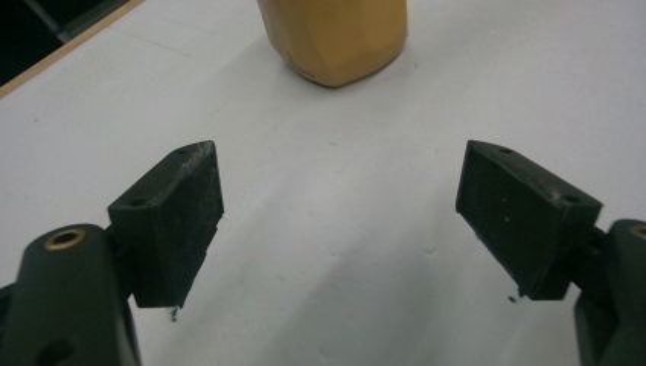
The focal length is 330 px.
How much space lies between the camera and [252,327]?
122mm

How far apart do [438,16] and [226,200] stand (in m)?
0.168

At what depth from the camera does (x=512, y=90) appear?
0.155 metres

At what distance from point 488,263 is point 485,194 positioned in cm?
3.6

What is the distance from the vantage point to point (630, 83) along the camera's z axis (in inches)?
5.56

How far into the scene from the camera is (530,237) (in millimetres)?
76

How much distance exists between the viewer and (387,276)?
4.74 inches

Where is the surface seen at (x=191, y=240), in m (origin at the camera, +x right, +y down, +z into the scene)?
(-0.034, 0.015, 0.086)

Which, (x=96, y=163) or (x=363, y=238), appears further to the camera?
(x=96, y=163)

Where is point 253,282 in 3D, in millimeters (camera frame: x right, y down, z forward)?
(-28, 40, 133)

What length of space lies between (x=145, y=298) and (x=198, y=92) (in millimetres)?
176

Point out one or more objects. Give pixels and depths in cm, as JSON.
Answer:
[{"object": "holder", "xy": [335, 38], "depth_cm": 16.4}]

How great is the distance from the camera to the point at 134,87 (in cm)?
24.9

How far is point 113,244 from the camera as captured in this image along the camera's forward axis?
0.233 feet

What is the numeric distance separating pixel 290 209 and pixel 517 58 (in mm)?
136

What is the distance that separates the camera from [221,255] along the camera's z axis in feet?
0.471

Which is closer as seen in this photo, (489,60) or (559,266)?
(559,266)

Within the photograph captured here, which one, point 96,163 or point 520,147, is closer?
point 520,147
